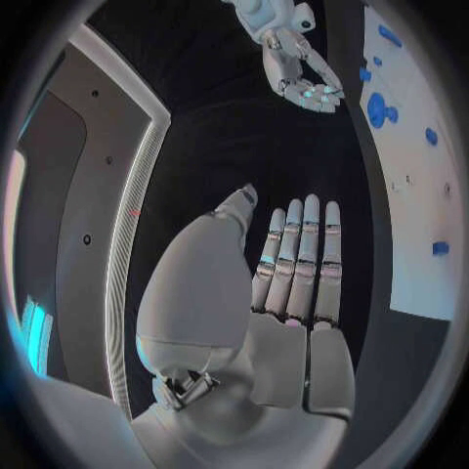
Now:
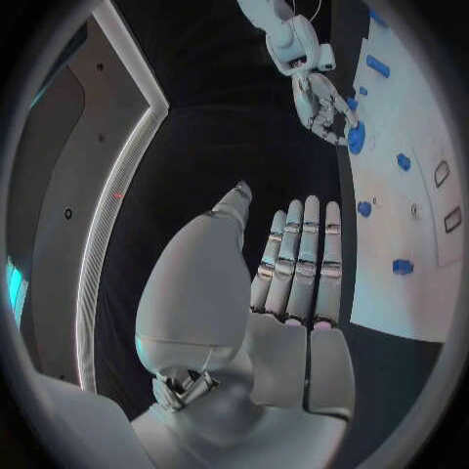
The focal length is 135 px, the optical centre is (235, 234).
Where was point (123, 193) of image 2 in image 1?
[139, 209]
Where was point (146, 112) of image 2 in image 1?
[149, 126]
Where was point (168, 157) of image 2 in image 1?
[178, 165]
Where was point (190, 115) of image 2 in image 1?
[193, 119]
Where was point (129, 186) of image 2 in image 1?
[143, 201]
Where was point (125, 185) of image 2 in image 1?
[139, 201]
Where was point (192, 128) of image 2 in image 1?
[198, 131]
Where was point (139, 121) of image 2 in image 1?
[143, 136]
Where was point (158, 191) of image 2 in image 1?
[173, 200]
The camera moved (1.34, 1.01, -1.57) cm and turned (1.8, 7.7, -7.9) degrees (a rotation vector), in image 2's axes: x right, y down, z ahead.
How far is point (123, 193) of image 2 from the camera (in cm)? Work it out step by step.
Match in image 1: (139, 209)
Lens distortion: too large to triangulate
Estimated depth ≈ 96.1 cm
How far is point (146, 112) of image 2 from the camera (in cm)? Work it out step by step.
Match in image 1: (149, 126)
Lens distortion: too large to triangulate
Estimated depth ≈ 105.3 cm
